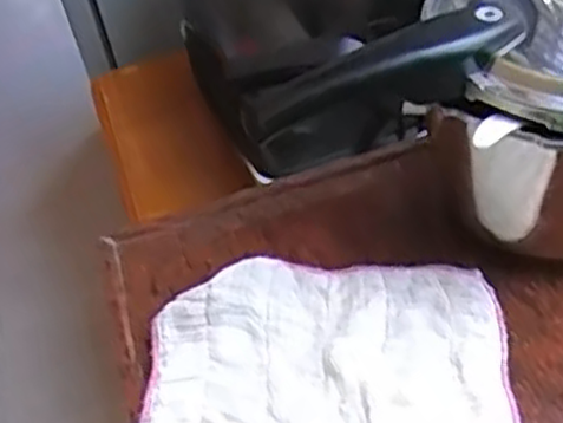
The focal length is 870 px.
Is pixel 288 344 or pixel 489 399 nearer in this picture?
pixel 489 399

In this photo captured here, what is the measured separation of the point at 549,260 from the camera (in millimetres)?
637

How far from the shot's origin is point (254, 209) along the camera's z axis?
2.428ft

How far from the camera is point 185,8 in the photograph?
143.9 cm

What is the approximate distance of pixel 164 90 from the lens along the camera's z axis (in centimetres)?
151.7

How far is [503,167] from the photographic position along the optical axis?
61.8cm

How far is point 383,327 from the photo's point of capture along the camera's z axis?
0.612 metres

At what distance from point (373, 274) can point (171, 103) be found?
92.9 centimetres

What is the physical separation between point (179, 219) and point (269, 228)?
0.079 m

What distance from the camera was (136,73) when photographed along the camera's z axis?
1552mm

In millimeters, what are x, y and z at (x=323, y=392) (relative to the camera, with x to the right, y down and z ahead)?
(29, 122, 579)

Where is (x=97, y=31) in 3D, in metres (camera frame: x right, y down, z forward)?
(-0.315, -0.309, 1.542)

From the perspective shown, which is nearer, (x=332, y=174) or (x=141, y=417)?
(x=141, y=417)

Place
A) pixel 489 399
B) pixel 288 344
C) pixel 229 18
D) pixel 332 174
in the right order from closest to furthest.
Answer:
pixel 489 399
pixel 288 344
pixel 332 174
pixel 229 18

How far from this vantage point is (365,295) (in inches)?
25.08

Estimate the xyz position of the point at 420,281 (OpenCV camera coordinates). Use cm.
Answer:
(10.4, 5.2, 63.9)

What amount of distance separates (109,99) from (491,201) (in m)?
1.042

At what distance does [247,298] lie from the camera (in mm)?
642

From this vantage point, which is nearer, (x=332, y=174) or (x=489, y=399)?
(x=489, y=399)

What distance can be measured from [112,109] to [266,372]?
1002 mm

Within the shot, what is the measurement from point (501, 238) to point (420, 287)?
0.237 feet

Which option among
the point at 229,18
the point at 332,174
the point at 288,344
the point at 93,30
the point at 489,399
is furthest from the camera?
the point at 93,30
